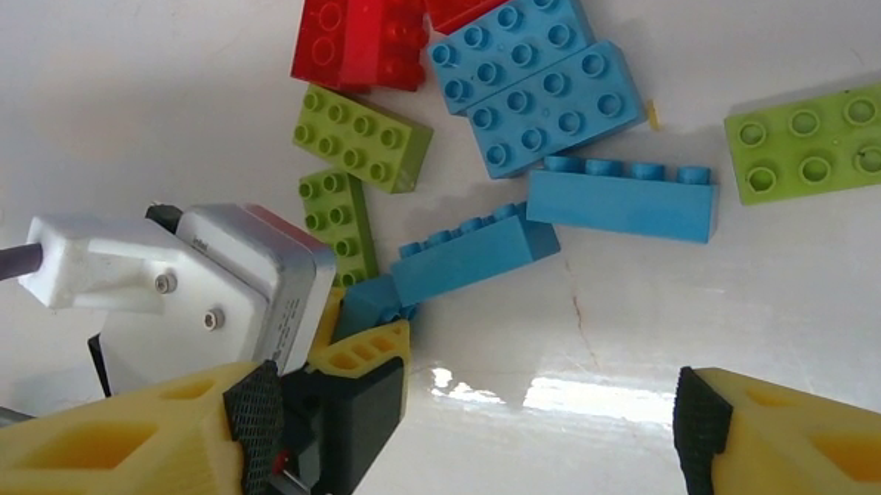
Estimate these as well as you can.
Which side should I shove the shorter blue brick seen at (577, 192) from, left or right, so it slides out of the frame across the more distant side edge? Right.
For a person facing the camera, which one is on their right, the long blue brick seen at (534, 30) or the small green brick seen at (878, 133)? The long blue brick.
If the shorter blue brick seen at (577, 192) should be pushed away from the small green brick seen at (878, 133), do the fingers go on its right or left side in the camera image? Right.
